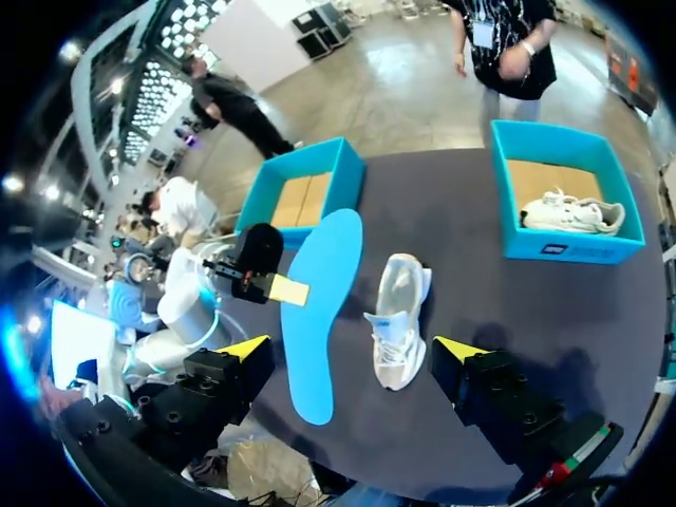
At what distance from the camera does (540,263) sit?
1.210 ft

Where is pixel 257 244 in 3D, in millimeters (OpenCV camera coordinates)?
(-133, -21, 288)

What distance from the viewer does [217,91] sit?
1.22 meters

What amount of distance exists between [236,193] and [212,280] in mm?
2894

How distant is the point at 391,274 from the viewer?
44.9 centimetres

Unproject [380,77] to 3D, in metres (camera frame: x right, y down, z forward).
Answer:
(0.368, -2.421, 2.210)

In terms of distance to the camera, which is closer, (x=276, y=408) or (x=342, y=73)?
(x=276, y=408)

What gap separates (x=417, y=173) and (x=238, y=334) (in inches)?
32.57

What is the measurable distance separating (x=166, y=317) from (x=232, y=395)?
0.37m

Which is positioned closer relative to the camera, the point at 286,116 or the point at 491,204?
the point at 491,204

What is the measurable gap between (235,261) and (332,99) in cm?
311.9

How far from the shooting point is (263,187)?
2.468 ft

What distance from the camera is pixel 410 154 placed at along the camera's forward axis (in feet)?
2.04

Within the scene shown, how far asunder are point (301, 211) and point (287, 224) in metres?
0.07

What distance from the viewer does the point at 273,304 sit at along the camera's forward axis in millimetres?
684

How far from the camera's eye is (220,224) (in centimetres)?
241.1

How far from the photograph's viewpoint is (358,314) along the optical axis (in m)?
0.54

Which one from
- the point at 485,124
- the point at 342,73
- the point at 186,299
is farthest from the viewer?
the point at 342,73

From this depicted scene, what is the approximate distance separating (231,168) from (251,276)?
12.121 feet

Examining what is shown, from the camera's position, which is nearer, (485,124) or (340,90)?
(485,124)

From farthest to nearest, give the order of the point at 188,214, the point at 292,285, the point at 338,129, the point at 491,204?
the point at 338,129, the point at 188,214, the point at 491,204, the point at 292,285

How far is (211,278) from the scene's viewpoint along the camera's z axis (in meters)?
0.31

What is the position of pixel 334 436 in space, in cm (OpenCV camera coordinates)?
(-5.0, 47.0, 45.1)
